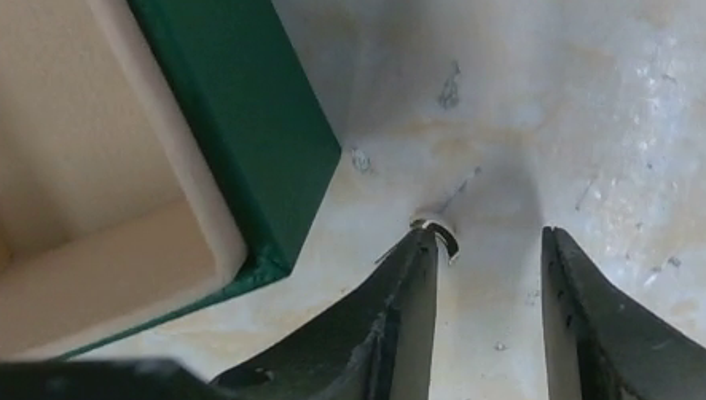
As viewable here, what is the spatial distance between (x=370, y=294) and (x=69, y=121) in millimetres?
85

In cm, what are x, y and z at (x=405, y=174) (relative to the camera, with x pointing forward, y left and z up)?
(15.4, -1.2, 0.6)

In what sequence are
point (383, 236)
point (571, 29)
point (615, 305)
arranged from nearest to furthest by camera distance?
1. point (615, 305)
2. point (571, 29)
3. point (383, 236)

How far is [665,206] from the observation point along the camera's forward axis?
0.492 feet

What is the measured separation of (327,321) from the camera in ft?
0.308

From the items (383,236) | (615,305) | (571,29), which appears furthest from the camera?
(383,236)

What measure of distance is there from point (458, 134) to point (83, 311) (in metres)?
0.079

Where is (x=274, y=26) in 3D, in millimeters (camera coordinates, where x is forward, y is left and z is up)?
(140, 15, 35)

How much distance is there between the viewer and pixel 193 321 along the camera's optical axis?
6.79 inches

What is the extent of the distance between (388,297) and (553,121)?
0.223 feet

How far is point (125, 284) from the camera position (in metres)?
0.111

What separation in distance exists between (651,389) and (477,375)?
0.377 feet

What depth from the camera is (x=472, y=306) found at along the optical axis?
0.164 meters

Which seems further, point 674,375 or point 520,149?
point 520,149

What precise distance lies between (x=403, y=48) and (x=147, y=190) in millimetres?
62

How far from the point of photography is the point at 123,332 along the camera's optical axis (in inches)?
3.92

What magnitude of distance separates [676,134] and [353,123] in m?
0.072

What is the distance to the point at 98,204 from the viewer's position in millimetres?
159

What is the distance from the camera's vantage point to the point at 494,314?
164mm

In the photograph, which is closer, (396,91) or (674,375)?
(674,375)

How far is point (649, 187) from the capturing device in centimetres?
14.9

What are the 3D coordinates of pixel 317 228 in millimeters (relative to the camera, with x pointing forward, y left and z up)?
(161, 7, -6)

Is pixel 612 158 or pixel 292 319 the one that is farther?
pixel 292 319
